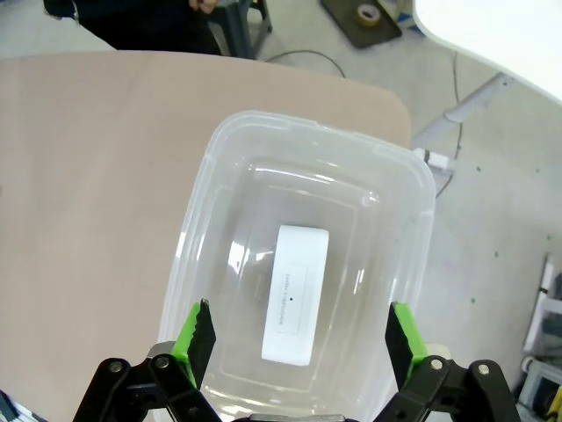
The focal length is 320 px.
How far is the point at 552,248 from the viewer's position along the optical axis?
1259 millimetres

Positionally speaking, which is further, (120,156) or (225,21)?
(225,21)

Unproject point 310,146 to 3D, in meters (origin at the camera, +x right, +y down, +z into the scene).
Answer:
(0.029, -0.069, 0.305)

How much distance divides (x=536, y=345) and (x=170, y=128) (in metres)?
1.883

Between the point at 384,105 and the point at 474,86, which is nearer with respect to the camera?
the point at 384,105

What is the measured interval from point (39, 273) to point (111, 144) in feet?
0.703

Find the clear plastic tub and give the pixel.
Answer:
(219,158)

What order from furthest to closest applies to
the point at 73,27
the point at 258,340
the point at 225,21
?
the point at 73,27 → the point at 225,21 → the point at 258,340

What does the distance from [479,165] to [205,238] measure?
1431 millimetres

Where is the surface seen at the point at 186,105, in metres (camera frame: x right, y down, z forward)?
(-0.119, -0.141, 0.374)

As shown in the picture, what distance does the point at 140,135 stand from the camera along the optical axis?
371 millimetres

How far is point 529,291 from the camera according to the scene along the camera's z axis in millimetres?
1246

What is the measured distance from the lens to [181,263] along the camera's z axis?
0.261 metres

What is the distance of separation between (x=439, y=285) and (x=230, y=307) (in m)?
1.183

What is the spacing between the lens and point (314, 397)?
0.353 m

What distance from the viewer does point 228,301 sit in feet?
1.179

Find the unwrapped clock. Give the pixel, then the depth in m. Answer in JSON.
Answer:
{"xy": [295, 294], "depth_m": 0.279}

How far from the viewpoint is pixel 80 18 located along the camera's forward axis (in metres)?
0.415

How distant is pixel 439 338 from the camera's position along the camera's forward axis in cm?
124.2
